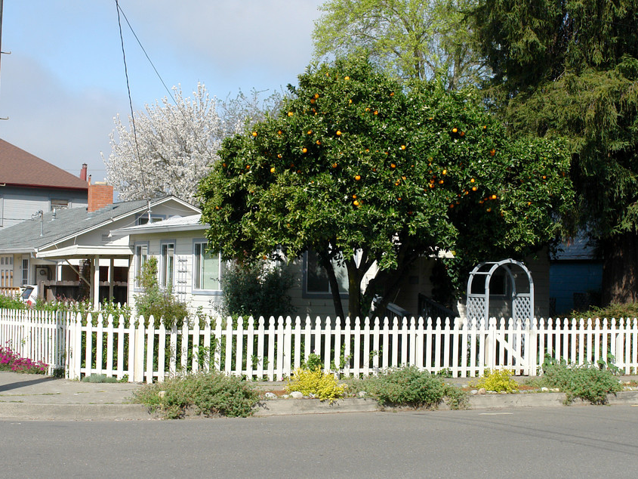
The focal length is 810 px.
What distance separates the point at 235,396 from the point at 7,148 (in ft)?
134

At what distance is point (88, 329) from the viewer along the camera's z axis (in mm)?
12484

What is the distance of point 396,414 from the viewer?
1045 centimetres

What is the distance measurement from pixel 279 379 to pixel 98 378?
8.77ft

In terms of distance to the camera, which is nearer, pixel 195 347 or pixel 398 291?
pixel 195 347

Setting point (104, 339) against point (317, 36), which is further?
point (317, 36)

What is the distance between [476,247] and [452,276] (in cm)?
131

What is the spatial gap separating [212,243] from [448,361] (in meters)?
4.51

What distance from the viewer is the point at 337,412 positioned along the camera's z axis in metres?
10.7

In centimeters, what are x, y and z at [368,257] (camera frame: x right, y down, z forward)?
(88, 32, 1444)

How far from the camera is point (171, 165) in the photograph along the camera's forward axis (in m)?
41.8

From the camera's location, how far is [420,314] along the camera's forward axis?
1873cm

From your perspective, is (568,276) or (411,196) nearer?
(411,196)

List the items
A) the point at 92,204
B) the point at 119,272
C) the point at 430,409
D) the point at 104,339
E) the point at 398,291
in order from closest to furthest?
1. the point at 430,409
2. the point at 104,339
3. the point at 398,291
4. the point at 119,272
5. the point at 92,204

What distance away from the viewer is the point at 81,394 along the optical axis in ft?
36.8

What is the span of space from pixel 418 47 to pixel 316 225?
2035 cm

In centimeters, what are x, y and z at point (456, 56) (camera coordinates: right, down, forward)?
(480, -641, 2800)

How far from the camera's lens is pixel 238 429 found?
917cm

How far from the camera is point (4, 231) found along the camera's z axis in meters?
36.9

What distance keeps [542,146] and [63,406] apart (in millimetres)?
8859

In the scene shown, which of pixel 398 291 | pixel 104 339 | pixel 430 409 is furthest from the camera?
pixel 398 291

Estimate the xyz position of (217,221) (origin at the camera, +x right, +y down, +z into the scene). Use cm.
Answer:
(-169, -30, 1372)

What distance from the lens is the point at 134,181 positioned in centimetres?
4339
